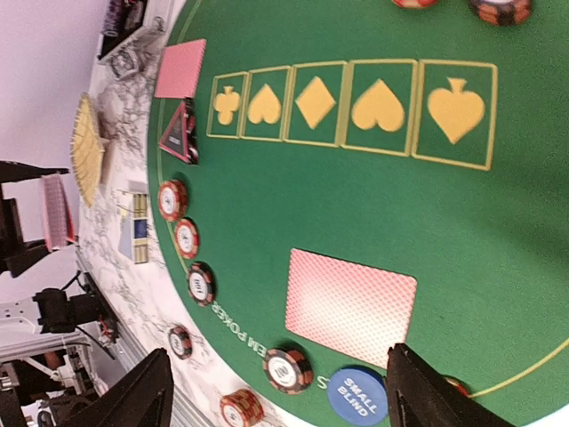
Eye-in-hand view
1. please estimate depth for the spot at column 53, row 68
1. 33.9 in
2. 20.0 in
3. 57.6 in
2
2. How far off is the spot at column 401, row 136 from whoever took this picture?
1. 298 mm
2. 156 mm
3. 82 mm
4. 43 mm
2
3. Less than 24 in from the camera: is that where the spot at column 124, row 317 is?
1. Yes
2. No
1
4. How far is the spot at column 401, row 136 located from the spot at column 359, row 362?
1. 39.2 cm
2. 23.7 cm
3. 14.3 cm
3
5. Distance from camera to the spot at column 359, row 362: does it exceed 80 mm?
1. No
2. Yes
2
